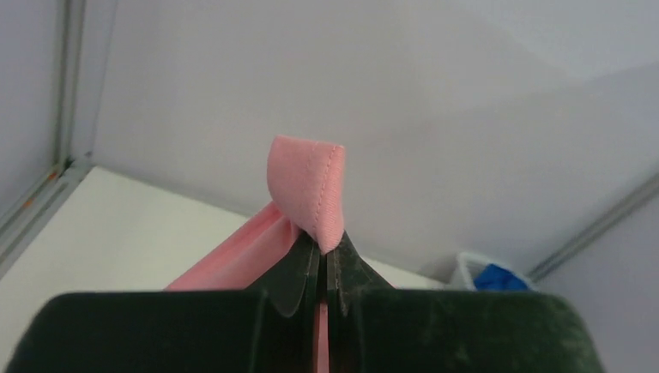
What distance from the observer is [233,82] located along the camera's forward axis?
691mm

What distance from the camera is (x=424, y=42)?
2.150 feet

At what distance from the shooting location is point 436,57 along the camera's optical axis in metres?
0.671

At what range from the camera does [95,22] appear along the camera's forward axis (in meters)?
0.620

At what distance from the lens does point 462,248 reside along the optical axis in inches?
38.77

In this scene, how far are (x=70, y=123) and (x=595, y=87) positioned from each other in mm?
1031

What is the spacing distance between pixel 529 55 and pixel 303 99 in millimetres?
424

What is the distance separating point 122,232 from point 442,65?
2.180 ft

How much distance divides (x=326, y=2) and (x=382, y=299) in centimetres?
65.7

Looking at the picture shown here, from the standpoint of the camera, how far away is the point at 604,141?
79.2 centimetres

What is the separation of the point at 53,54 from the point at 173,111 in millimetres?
204

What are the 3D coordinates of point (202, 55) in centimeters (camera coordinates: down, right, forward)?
(-23.4, -22.6, 65.9)

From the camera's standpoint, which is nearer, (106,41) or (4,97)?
(4,97)

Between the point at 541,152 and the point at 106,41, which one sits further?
the point at 541,152

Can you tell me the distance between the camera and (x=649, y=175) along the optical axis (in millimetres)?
855

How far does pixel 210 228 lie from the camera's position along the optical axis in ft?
2.558

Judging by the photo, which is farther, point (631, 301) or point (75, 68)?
point (631, 301)

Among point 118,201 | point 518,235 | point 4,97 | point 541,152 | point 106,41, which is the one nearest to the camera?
point 4,97

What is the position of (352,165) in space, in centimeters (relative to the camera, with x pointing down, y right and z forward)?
(-4.7, 5.0, 81.0)

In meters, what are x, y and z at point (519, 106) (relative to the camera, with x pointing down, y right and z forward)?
(-0.159, 0.379, 0.737)

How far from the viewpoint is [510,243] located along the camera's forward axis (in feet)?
3.212

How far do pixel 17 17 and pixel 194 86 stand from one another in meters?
0.262

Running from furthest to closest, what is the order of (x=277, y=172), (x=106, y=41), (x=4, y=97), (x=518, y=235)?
1. (x=518, y=235)
2. (x=106, y=41)
3. (x=4, y=97)
4. (x=277, y=172)
